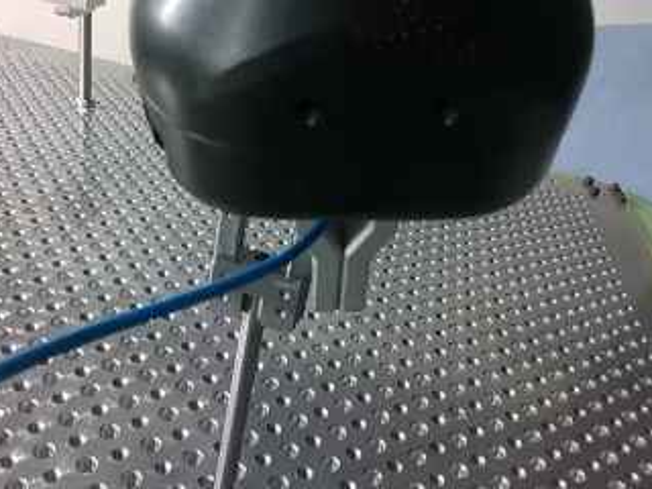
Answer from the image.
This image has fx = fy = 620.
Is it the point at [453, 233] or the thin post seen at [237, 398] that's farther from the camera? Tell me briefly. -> My answer is the point at [453, 233].
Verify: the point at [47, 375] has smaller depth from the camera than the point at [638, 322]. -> yes
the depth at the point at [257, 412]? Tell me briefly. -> About 30.9 cm from the camera.
